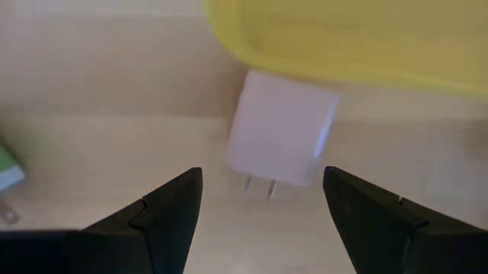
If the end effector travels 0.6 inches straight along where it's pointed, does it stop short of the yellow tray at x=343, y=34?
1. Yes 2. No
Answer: 1.
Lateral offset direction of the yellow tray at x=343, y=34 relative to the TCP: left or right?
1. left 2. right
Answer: 2.
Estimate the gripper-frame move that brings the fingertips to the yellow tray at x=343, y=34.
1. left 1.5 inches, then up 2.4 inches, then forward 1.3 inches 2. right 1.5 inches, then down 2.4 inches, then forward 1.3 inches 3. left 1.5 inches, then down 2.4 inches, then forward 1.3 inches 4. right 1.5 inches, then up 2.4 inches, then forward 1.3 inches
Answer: 4.
